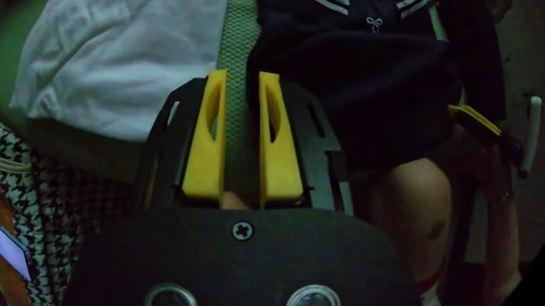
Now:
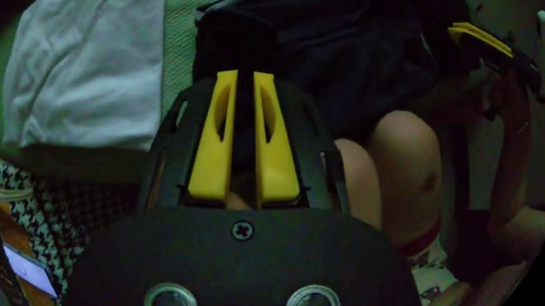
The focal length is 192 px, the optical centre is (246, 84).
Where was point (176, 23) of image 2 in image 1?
[238, 23]
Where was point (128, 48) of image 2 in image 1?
[181, 37]
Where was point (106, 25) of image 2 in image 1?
[160, 7]
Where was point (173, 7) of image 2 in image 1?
[237, 5]
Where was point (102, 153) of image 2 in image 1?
[127, 147]
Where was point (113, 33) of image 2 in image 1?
[167, 17]
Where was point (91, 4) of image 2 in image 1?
out of view
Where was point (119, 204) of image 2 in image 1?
[121, 200]
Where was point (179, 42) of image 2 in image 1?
[238, 43]
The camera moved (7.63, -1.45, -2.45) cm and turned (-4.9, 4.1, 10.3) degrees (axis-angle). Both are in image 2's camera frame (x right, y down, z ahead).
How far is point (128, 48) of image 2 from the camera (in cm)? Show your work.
Same point in image 1: (181, 37)
Lens distortion: too large to triangulate
Depth by eye ≈ 31.8 cm
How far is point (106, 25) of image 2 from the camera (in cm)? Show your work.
Same point in image 1: (160, 7)
Lens distortion: too large to triangulate
Depth by eye ≈ 30.5 cm
